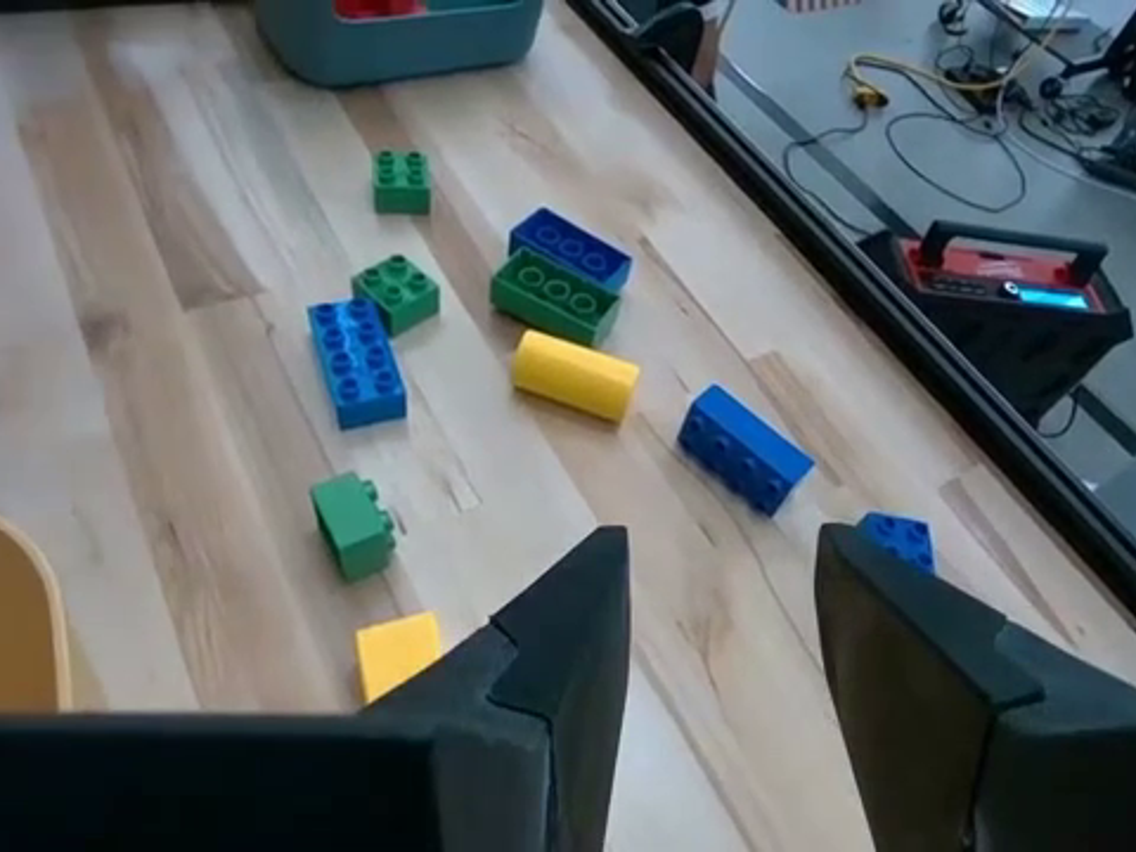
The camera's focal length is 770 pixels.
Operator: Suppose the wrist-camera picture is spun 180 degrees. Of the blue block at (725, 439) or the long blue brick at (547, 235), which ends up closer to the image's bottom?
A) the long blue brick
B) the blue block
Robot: A) the long blue brick
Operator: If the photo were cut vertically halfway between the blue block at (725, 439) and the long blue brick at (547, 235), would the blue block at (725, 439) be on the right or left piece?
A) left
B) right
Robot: B) right
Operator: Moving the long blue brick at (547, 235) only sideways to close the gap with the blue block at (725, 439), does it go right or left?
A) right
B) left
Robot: A) right
